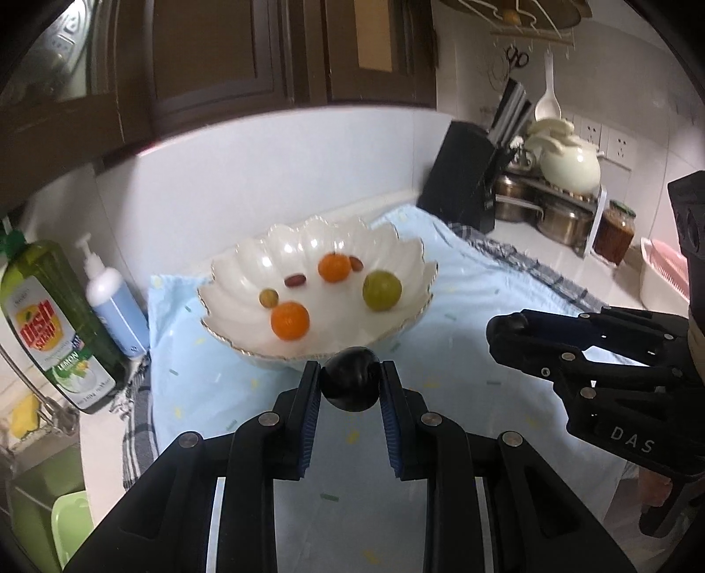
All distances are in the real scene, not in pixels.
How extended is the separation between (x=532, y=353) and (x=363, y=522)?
0.566ft

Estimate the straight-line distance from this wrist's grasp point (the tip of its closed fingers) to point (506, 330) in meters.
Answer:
0.09

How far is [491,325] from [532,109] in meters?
0.47

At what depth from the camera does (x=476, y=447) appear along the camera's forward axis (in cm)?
6.8

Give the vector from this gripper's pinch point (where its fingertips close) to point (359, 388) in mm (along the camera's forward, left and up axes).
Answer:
(-24, -4, -2)

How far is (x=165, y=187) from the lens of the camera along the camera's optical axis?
0.28 metres

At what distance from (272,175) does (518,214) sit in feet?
1.89

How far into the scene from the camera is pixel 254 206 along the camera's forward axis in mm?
382

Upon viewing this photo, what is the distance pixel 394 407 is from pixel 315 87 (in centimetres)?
52.9

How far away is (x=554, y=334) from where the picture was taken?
0.415 feet

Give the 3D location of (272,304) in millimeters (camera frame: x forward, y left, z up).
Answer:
(346, 101, -6)

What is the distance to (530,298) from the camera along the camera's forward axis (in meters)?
0.34

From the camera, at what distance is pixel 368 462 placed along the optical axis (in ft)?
0.65

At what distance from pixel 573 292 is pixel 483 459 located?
45.6cm

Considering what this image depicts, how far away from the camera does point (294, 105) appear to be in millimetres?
422

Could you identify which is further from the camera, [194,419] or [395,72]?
[395,72]

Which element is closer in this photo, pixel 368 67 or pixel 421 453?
pixel 421 453

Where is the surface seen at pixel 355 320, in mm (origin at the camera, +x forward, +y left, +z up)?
(327, -8, -26)

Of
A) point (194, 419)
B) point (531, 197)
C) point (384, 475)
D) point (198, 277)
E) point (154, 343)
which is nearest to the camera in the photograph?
point (384, 475)

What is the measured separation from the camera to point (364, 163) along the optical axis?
471 mm

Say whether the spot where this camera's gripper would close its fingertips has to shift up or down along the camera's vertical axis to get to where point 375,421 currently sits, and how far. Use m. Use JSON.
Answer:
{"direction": "down", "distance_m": 0.077}

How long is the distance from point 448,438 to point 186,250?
0.40 m

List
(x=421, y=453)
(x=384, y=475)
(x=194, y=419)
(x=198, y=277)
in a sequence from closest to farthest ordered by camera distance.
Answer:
(x=421, y=453), (x=384, y=475), (x=194, y=419), (x=198, y=277)

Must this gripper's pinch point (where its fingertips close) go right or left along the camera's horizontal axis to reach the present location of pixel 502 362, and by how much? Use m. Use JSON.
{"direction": "right", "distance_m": 0.085}

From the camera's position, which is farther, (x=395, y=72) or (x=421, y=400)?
(x=395, y=72)

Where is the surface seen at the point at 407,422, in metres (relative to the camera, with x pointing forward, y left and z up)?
(0.079, -0.019, -0.039)

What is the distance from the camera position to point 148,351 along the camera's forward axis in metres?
0.29
